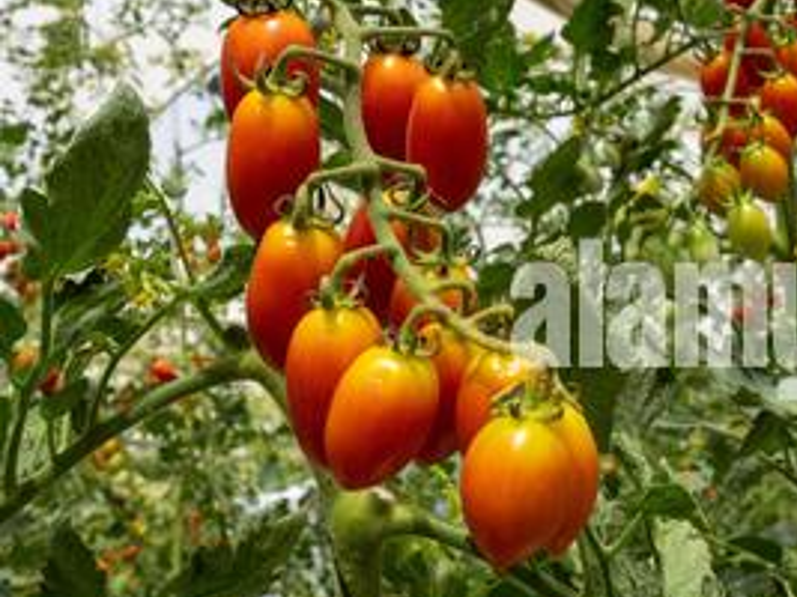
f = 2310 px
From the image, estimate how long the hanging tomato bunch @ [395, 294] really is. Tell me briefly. My estimate is 6.5 inches.
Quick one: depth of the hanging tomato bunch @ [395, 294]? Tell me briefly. The depth is 25.2 inches.
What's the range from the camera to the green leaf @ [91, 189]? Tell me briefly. Somewhere near 27.5 inches.
